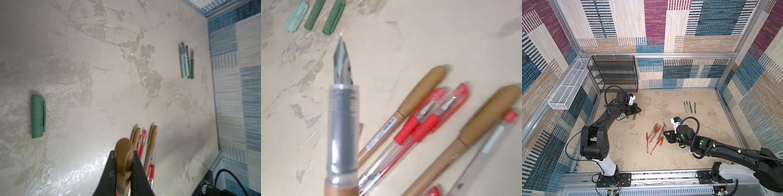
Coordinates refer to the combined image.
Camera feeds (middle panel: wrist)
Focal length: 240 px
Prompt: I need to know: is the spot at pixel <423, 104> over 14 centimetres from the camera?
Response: yes

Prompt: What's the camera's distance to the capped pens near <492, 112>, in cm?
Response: approx. 21.6 centimetres

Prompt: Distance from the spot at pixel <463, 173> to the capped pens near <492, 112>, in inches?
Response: approx. 2.0 inches

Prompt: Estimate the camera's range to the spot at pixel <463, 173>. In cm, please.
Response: approx. 21.3 centimetres

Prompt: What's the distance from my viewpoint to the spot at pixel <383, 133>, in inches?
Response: approx. 10.0 inches

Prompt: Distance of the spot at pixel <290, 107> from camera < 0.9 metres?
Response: yes

